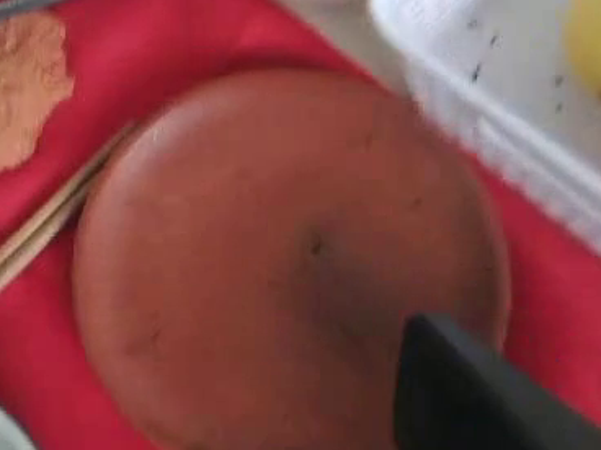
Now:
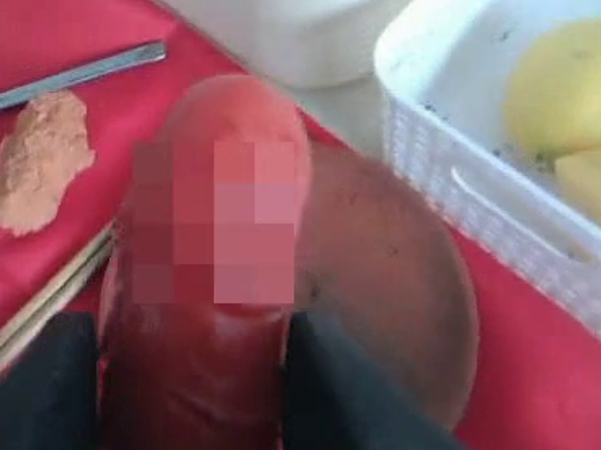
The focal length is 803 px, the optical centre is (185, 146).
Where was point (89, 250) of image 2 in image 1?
[66, 191]
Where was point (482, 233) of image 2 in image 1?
[525, 186]
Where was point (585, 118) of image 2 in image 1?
out of view
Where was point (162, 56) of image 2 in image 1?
out of view
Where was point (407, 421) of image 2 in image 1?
on the gripper
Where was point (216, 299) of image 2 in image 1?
moved
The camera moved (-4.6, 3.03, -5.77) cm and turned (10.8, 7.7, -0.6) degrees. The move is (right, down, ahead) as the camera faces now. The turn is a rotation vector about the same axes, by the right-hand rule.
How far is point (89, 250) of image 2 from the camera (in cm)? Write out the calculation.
Match in image 1: (66, 191)
Lens distortion: small
With the camera's turn undone = (66, 191) rotated by (-10.8, -7.7, 0.6) degrees = (-54, 348)
Shift in x = -54 − 89 = -143 px
Pixels from centre = -54 − 185 = -239 px
Depth = (focal length × move right − pixels from centre × move ahead) / shift = (803 × (-4.6) − (-239) × (-5.77)) / (-143) = (-3693.8 − 1379.03) / (-143) = -5072.83 / (-143) = 35.5 cm
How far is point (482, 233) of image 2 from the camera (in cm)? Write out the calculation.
Match in image 1: (525, 186)
Lens distortion: small
With the camera's turn undone = (525, 186) rotated by (-10.8, -7.7, 0.6) degrees = (410, 339)
Shift in y = 339 − 233 = 106 px
Pixels from centre = 339 − 146 = 193 px
Depth = (focal length × move down − pixels from centre × move ahead) / shift = (803 × 3.03 − 193 × (-5.77)) / 106 = (2433.09 − (-1113.61)) / 106 = 3546.7 / 106 = 33.5 cm
